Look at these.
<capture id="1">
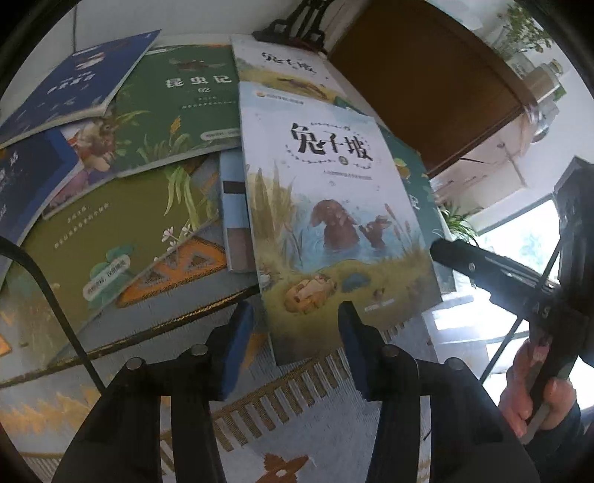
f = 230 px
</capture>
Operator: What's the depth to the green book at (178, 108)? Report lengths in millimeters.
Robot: 140 mm.
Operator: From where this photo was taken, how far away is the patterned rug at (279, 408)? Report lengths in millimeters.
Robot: 116 mm.
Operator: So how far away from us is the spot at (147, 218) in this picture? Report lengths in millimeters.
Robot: 117 mm.
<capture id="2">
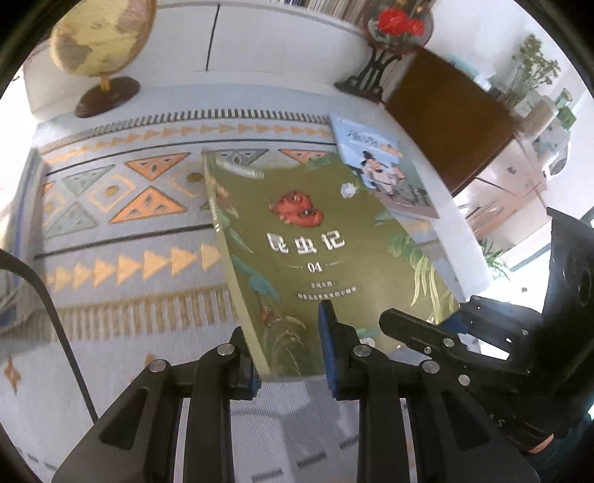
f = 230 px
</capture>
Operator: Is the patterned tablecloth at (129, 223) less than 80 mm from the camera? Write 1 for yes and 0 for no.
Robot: 0
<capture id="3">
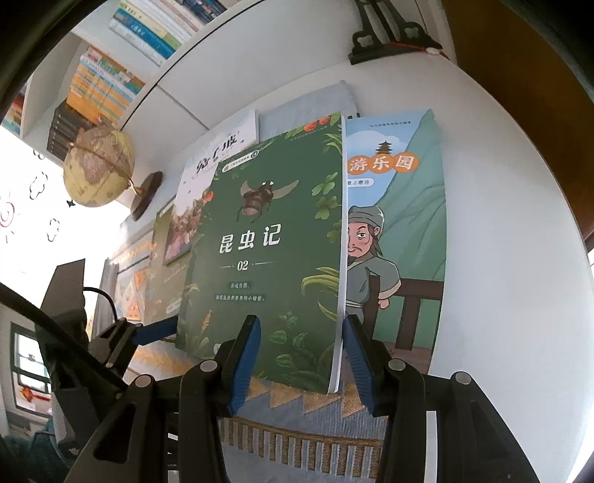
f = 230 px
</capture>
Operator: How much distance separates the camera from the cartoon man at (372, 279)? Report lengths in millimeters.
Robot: 126 mm.
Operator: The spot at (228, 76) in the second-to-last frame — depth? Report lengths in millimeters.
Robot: 360 mm.
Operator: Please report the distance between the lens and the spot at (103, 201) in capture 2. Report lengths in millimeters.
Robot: 172 mm.
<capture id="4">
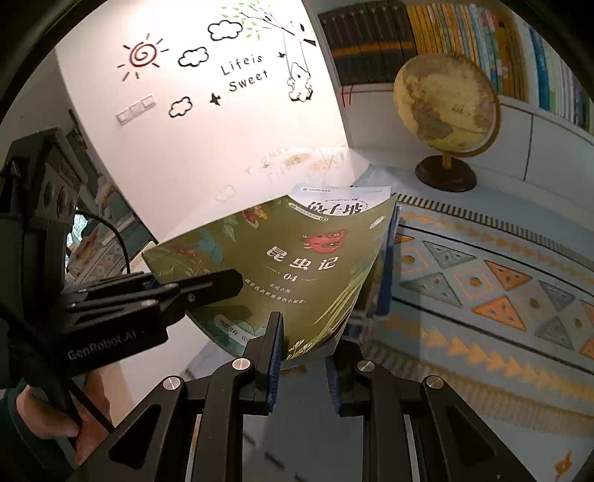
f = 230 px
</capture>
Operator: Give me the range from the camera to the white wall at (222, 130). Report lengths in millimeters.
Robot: 1311 mm.
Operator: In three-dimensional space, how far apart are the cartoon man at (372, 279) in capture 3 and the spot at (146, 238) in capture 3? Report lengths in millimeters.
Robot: 411 mm.
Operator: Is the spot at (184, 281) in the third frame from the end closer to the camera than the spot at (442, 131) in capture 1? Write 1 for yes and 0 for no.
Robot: 1
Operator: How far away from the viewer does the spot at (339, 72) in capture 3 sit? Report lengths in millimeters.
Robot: 249 mm.
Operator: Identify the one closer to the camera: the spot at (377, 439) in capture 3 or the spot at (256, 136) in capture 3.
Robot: The spot at (377, 439) in capture 3.
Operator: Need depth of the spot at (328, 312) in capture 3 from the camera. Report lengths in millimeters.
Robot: 127 mm.
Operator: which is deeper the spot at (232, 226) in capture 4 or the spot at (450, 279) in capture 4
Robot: The spot at (450, 279) in capture 4.
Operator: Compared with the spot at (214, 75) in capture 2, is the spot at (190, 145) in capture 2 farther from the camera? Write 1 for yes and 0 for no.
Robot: 0
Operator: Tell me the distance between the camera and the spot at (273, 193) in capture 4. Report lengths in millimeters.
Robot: 519 mm.
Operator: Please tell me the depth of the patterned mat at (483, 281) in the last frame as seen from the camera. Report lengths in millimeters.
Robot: 220 mm.
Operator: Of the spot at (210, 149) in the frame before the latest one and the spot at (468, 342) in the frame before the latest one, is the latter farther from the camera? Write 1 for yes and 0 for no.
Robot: 0
